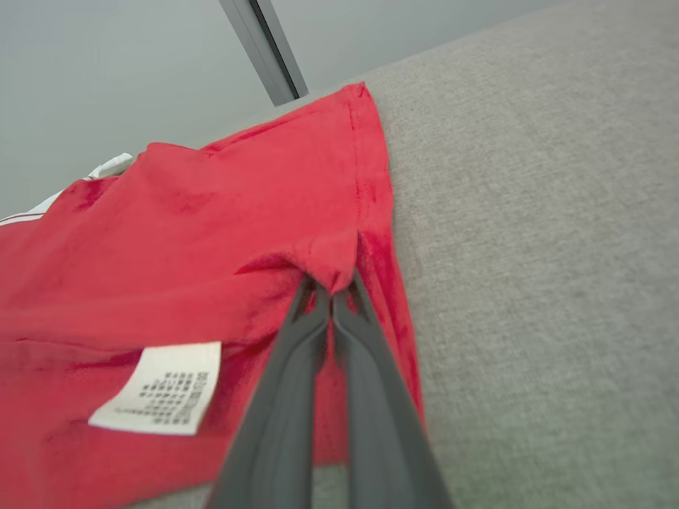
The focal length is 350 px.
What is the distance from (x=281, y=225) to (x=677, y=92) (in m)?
0.189

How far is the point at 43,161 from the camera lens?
0.645m

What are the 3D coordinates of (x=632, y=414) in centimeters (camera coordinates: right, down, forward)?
(7.4, 4.0, 8.5)

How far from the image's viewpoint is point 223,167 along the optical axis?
0.756 ft

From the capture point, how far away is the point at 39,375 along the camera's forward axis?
0.154 meters

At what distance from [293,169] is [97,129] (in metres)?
0.599

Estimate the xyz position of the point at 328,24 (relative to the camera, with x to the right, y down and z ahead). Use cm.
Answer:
(-1.6, -34.5, 50.9)

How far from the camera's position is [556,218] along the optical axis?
0.126 m

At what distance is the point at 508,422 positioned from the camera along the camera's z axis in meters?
0.092

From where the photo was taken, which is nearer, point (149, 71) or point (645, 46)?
point (645, 46)

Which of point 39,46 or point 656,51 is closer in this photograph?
point 656,51

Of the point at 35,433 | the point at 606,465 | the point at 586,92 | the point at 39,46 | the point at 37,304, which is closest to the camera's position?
the point at 606,465

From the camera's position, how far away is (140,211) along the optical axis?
222 mm

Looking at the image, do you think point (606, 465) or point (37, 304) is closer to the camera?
point (606, 465)

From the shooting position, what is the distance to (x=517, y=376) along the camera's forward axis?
9.8cm

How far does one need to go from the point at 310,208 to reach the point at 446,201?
6.5cm

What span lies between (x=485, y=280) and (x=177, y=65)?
60.1cm

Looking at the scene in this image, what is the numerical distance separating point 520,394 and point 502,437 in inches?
0.50

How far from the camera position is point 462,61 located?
23.5cm

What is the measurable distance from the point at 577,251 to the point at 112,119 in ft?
2.347

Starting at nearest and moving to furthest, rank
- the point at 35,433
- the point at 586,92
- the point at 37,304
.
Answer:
1. the point at 35,433
2. the point at 586,92
3. the point at 37,304

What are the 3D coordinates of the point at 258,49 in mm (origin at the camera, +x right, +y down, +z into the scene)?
(-125, -318, 527)

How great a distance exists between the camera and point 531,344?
102mm
